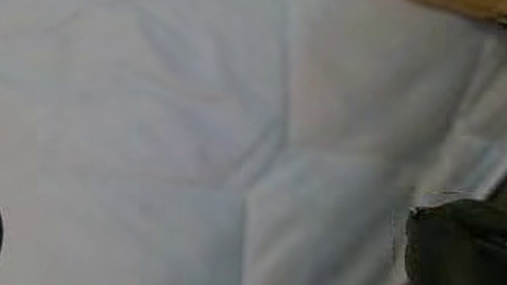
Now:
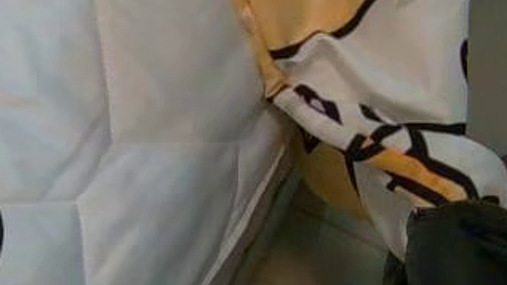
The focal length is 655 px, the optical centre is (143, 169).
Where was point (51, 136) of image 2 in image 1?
[231, 132]
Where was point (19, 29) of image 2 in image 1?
[215, 33]
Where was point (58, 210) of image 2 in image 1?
[228, 199]
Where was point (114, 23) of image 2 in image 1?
[303, 35]
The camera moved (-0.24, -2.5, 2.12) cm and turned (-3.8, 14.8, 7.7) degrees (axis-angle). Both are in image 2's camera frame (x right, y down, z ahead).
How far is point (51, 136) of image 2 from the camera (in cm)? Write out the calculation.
Match in image 1: (231, 132)
Lens distortion: small
Corrected for the turn = (231, 132) rotated by (3.8, -14.8, -7.7) degrees = (53, 88)
Parallax in y = 88 - 136 = -48 px
Pixels from centre = 88 - 169 = -81 px
Depth = (focal length × move down - pixels from centre × move ahead) / parallax = (655 × (-2.5) - (-81) × 2.12) / (-48) = (-1637.5 - (-171.72)) / (-48) = -1465.78 / (-48) = 30.5 cm
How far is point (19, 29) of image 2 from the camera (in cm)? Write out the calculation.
Match in image 1: (215, 33)
Lens distortion: small
Corrected for the turn = (215, 33) rotated by (3.8, -14.8, -7.7) degrees = (23, -12)
Parallax in y = -12 - 29 = -41 px
Pixels from centre = -12 - 169 = -181 px
Depth = (focal length × move down - pixels from centre × move ahead) / parallax = (655 × (-2.5) - (-181) × 2.12) / (-41) = (-1637.5 - (-383.72)) / (-41) = -1253.78 / (-41) = 30.6 cm
